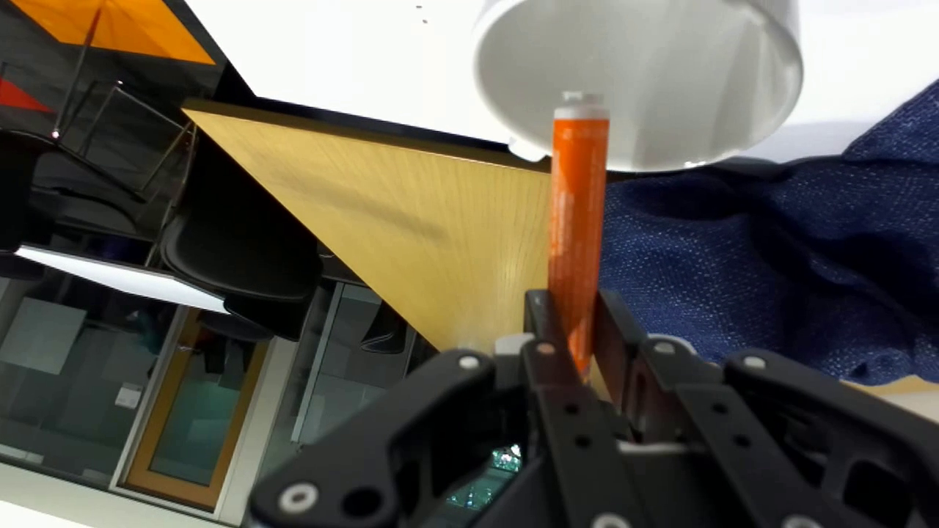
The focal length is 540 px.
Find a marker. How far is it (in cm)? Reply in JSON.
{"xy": [580, 197], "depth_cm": 14.8}
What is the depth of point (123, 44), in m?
1.83
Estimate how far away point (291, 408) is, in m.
4.82
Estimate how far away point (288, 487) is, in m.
0.08
